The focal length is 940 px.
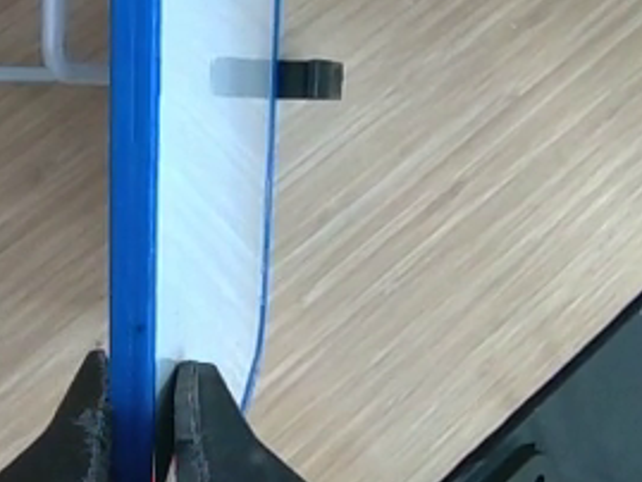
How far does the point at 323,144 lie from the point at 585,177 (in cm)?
14.3

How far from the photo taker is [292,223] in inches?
14.05

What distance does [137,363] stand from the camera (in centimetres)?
11.5

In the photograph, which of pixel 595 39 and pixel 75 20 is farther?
pixel 595 39

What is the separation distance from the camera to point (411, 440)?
0.41 m

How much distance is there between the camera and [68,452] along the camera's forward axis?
0.323 feet

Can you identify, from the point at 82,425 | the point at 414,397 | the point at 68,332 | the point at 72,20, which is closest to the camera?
the point at 82,425

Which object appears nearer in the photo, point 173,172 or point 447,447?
point 173,172

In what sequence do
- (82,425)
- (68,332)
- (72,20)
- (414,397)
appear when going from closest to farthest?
1. (82,425)
2. (72,20)
3. (68,332)
4. (414,397)

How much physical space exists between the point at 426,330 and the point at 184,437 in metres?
0.30

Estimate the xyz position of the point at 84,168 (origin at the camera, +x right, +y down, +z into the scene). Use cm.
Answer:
(-7.9, -2.4, 30.5)

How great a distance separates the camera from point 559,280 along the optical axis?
0.45 metres

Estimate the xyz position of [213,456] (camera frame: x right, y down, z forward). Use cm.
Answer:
(-1.2, 2.3, 10.0)

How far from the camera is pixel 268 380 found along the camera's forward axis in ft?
1.20

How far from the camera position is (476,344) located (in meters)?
0.42

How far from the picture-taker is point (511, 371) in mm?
440

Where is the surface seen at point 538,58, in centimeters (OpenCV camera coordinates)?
(8.9, -7.6, 41.0)

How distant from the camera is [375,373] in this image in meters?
0.39

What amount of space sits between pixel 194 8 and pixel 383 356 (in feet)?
0.90

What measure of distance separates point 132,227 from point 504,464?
367 mm

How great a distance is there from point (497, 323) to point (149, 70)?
338 millimetres

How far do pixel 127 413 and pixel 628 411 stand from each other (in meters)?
0.42
